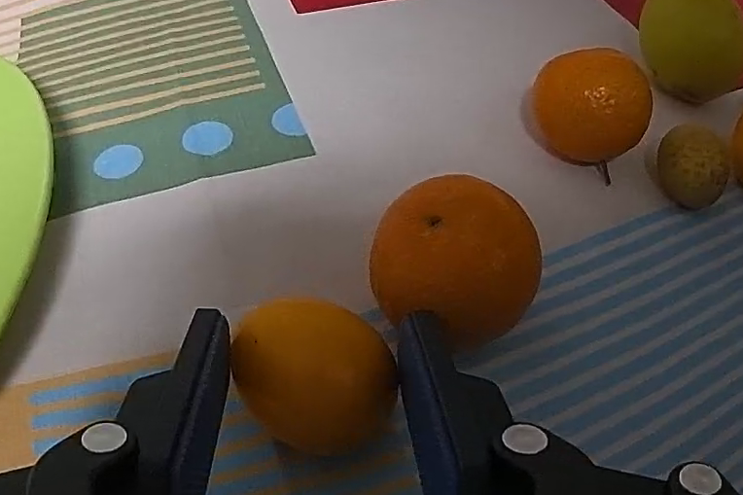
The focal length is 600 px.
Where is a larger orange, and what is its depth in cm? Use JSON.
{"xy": [457, 250], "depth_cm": 12.5}
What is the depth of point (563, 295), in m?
0.15
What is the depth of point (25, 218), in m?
0.15
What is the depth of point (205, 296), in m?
0.16
